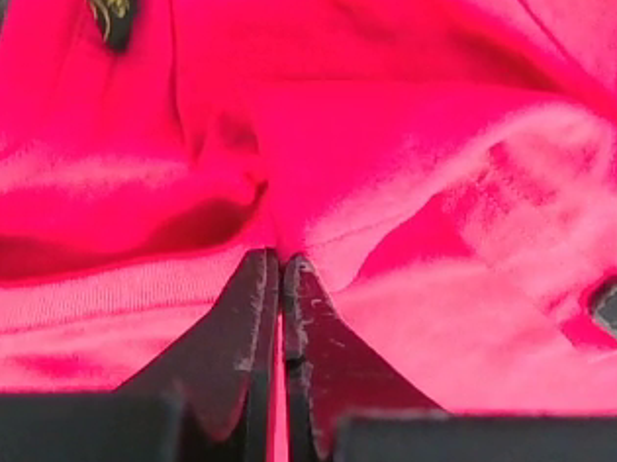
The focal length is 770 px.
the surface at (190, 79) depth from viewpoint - 173 mm.
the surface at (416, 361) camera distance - 242 mm.
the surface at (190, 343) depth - 97 mm.
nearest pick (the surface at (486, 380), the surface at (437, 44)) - The surface at (437, 44).
